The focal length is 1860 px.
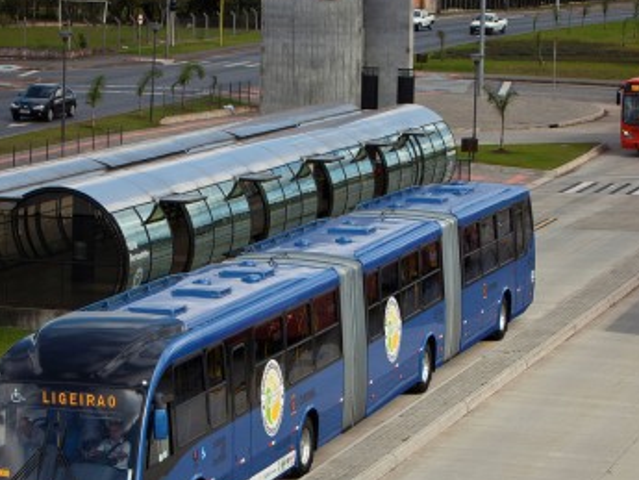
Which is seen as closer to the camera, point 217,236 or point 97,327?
point 97,327

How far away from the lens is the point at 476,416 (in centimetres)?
3389

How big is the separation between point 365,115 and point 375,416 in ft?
84.9

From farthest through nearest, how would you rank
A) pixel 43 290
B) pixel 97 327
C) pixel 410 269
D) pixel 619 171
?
pixel 619 171 → pixel 43 290 → pixel 410 269 → pixel 97 327

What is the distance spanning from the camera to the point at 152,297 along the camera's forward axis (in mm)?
27298

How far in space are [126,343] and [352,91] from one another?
55.7 m

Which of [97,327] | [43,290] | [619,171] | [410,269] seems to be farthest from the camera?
[619,171]

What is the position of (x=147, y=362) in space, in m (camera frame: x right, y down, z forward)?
(-2.22, 1.57, 23.91)

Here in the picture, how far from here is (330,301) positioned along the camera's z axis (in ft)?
100.0

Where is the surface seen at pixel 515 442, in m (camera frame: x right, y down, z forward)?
(3.37, 3.46, 31.91)

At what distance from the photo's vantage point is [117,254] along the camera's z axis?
4016 cm

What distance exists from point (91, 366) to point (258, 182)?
22672 mm

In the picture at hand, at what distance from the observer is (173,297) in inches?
1069

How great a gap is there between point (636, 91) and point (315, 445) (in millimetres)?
48170

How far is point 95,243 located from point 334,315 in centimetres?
1107

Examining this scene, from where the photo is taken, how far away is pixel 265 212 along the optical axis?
45986 millimetres

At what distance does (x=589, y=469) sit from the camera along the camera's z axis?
30.2m

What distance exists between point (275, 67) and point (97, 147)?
9.46m

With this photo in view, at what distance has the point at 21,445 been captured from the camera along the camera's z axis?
2347cm

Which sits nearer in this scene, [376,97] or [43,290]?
[43,290]

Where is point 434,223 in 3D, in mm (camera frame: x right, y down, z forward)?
(2267, -329, 36721)

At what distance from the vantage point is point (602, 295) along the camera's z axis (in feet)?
151

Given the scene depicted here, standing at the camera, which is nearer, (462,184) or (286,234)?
(286,234)
